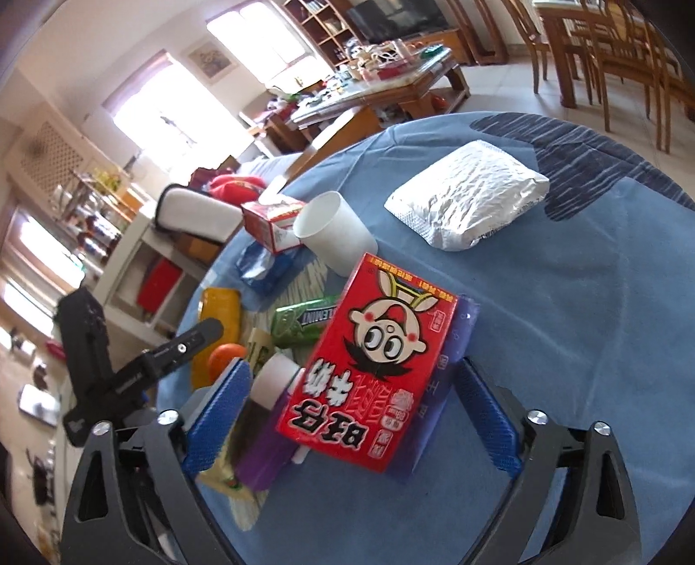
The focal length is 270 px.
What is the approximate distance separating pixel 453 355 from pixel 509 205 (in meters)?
0.088

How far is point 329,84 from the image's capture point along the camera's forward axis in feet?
6.188

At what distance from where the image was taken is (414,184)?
189 mm

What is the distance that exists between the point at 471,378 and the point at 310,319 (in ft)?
0.341

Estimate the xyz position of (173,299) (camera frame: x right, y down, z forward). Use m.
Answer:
(-0.735, 0.036, 0.958)

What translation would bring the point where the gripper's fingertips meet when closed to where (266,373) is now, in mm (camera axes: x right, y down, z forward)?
(-48, 10, 14)

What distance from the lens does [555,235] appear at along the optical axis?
4.78 inches

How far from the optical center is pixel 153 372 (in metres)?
0.124

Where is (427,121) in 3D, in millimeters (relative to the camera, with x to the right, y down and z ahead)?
(88, -188, 248)

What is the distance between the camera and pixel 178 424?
62 millimetres

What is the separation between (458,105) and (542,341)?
2.205m

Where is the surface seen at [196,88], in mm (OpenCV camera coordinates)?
(-1850, -2462, 2182)

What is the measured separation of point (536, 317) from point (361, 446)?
103 mm

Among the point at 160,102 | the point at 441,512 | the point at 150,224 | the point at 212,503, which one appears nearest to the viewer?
the point at 441,512

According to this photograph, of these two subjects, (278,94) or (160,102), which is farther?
(278,94)

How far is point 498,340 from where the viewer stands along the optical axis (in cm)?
11.8

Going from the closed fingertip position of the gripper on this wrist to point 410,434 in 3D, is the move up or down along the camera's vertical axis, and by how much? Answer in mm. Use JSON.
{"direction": "down", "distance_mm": 26}

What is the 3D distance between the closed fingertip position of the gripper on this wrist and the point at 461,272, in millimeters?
83

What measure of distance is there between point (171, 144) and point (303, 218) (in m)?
3.399

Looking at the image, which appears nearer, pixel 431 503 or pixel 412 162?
pixel 431 503

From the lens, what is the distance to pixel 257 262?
0.831 feet

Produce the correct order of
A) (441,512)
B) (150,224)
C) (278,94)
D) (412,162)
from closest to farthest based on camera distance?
(441,512), (412,162), (150,224), (278,94)

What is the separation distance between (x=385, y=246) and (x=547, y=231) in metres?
0.114

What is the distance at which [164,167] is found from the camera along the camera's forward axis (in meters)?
2.366

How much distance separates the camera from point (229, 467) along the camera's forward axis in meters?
0.126

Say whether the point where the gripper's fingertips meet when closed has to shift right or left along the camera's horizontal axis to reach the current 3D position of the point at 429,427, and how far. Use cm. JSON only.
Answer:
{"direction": "right", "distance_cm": 3.4}

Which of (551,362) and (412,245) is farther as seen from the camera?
(412,245)
